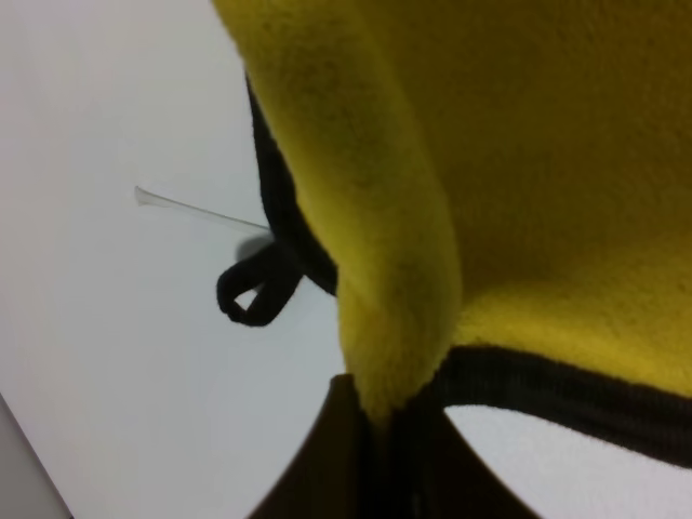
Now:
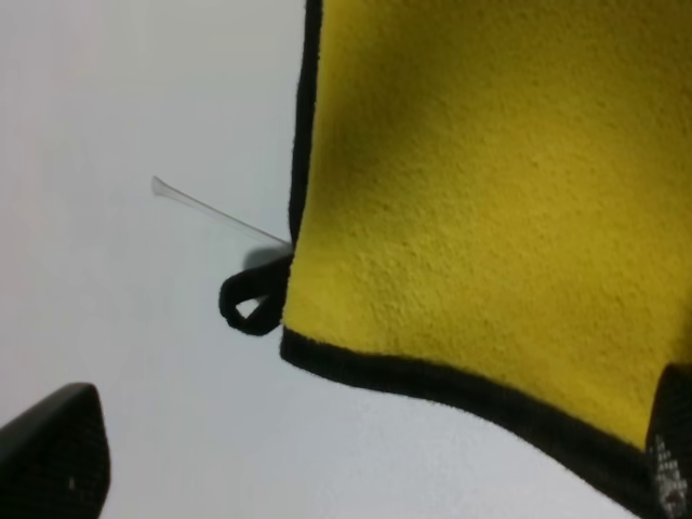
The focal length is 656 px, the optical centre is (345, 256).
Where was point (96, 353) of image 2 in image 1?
[121, 368]
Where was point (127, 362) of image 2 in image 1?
[151, 373]
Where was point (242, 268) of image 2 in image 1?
[236, 260]
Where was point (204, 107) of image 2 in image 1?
[167, 108]
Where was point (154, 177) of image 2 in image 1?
[136, 188]
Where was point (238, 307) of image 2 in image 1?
[237, 300]
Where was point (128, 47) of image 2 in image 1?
[84, 63]
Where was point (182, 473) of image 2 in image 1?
[224, 470]
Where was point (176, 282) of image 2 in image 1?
[179, 287]
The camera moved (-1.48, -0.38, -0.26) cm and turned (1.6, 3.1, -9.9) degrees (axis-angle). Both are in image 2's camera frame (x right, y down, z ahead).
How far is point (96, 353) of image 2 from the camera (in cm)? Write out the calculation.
Match in image 1: (121, 368)
Lens distortion: small
Corrected for the turn = (121, 368) rotated by (-1.6, -3.1, 9.9) degrees = (62, 345)
Disparity in x = 62 - 96 = -34 px
Pixels from centre = 62 - 345 = -283 px
Depth = (focal length × move right - pixels from centre × move ahead) / disparity = (656 × (-1.48) - (-283) × (-0.26)) / (-34) = (-970.88 - 73.58) / (-34) = -1044.46 / (-34) = 30.7 cm
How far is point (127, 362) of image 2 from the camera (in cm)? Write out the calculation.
Match in image 1: (151, 373)
Lens distortion: small
Corrected for the turn = (151, 373) rotated by (-1.6, -3.1, 9.9) degrees = (91, 355)
Disparity in x = 91 - 127 = -36 px
Pixels from centre = 91 - 345 = -254 px
Depth = (focal length × move right - pixels from centre × move ahead) / disparity = (656 × (-1.48) - (-254) × (-0.26)) / (-36) = (-970.88 - 66.04) / (-36) = -1036.92 / (-36) = 28.8 cm
